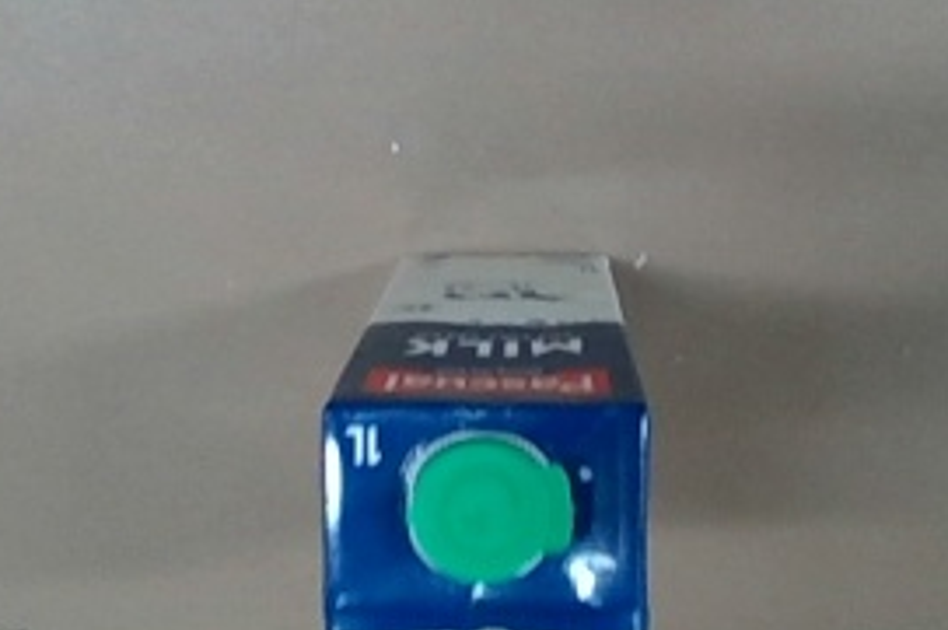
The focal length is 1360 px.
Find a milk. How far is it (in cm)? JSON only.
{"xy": [487, 537], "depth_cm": 29.4}
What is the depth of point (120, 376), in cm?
49.7
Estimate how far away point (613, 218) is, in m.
0.49
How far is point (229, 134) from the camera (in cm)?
48.4
